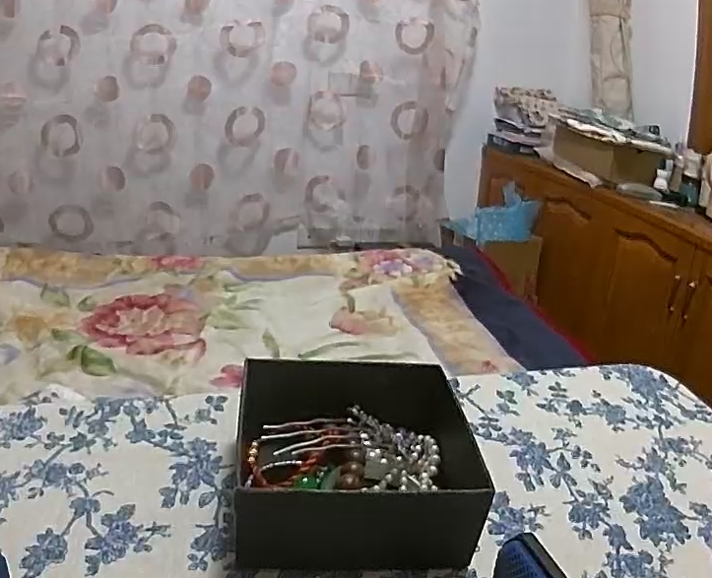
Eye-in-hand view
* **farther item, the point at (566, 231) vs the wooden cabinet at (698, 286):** The point at (566, 231)
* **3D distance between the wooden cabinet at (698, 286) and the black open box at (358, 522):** 1.48 m
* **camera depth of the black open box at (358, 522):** 0.28 m
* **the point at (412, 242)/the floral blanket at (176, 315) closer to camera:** The floral blanket at (176, 315)
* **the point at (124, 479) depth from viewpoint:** 0.34 m
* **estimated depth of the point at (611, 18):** 2.00 m
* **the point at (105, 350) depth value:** 1.03 m
